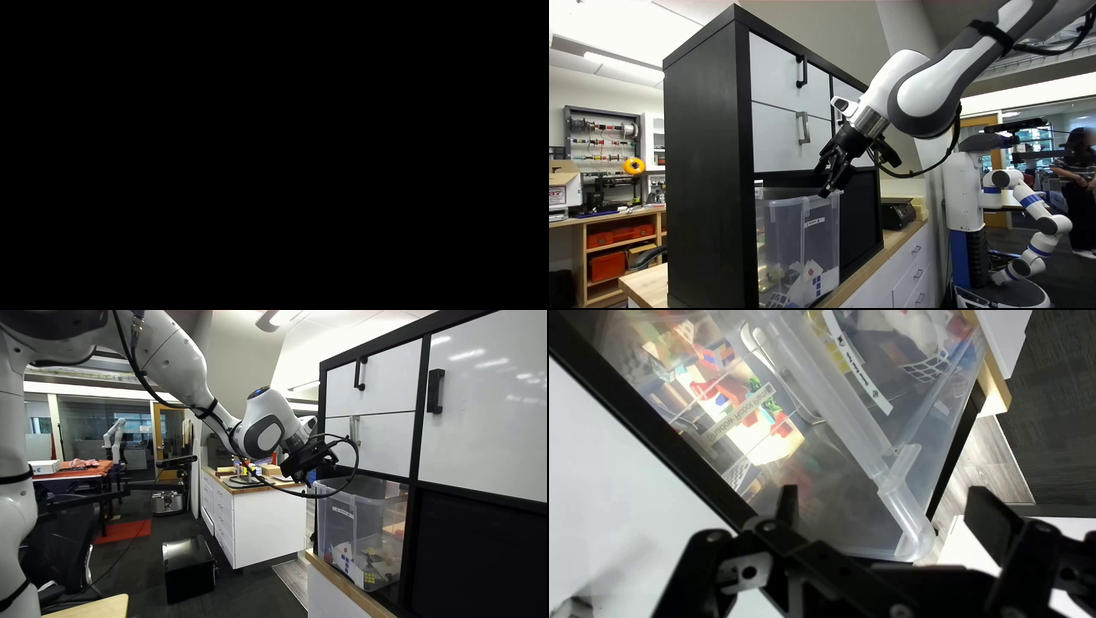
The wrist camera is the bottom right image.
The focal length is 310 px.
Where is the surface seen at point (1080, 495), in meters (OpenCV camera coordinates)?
(1.269, 0.152, 1.554)

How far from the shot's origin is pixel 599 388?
17.0 cm

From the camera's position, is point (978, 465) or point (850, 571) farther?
point (978, 465)

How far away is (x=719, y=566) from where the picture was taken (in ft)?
0.317

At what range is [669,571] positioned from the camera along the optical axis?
195 mm

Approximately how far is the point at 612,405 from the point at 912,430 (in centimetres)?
20.2

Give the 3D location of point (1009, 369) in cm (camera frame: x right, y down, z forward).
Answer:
(29.1, -15.1, 49.5)

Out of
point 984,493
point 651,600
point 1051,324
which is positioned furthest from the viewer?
point 1051,324

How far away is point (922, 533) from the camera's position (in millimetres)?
233

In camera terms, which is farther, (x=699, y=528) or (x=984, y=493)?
(x=699, y=528)

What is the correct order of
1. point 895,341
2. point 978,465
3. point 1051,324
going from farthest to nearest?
point 978,465 → point 1051,324 → point 895,341

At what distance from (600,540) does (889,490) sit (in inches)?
6.75

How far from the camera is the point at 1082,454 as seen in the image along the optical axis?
1.415m

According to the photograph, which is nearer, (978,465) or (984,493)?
(984,493)

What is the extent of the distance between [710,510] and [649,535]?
1.46 inches

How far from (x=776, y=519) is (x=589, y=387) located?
133 millimetres

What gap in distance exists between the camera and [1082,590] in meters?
0.113

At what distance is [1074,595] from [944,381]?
23.4cm

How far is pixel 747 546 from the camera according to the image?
11.1 cm

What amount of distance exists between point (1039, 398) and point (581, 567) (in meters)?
1.613

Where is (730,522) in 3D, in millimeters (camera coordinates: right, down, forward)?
(-63, 38, 209)

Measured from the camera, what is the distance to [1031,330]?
118.9 centimetres

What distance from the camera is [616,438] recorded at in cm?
17.7
